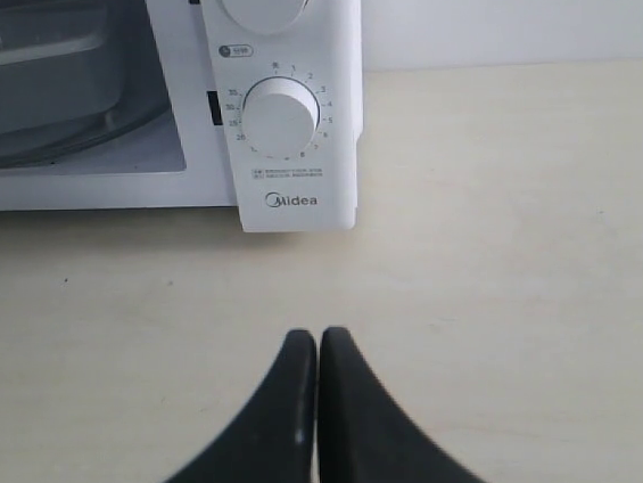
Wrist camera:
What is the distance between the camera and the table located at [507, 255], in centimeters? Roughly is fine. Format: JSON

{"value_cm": 39}

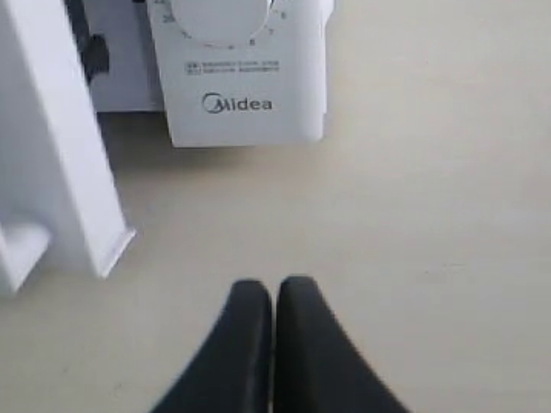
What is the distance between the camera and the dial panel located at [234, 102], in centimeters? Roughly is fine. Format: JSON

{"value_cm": 38}

